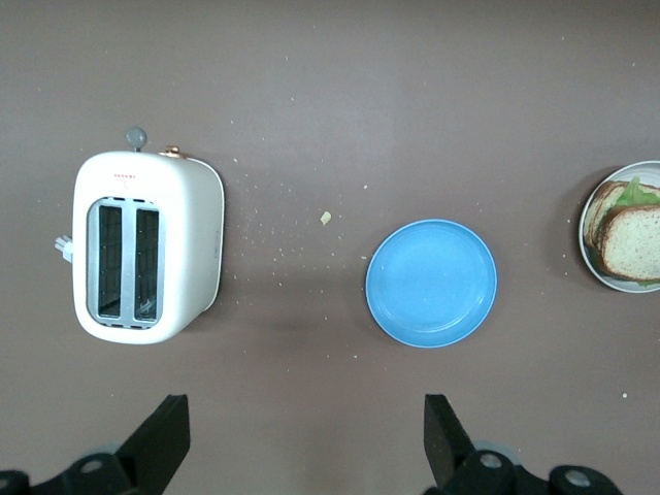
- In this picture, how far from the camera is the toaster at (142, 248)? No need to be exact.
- Approx. 464 millimetres
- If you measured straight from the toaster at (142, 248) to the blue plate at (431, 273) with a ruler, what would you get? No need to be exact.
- Approx. 405 millimetres
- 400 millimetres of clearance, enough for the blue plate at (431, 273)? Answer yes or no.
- Yes
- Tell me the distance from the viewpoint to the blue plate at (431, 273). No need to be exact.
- Approx. 615 millimetres
